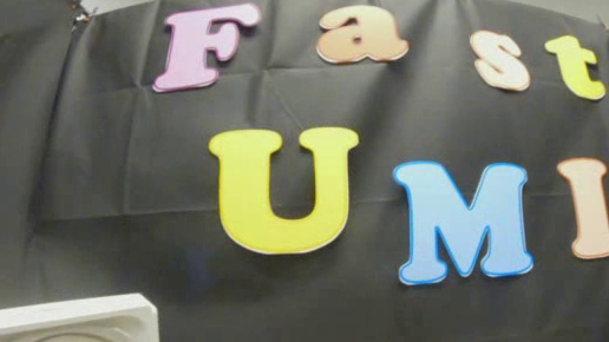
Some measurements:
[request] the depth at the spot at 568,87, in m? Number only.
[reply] 0.959
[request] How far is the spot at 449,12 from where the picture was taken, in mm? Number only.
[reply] 1040
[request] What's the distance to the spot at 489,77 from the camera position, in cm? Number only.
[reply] 96.9
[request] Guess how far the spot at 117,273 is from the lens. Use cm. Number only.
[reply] 80.2
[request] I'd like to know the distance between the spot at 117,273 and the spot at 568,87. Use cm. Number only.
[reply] 141.8
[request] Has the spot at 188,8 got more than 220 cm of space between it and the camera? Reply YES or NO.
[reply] NO
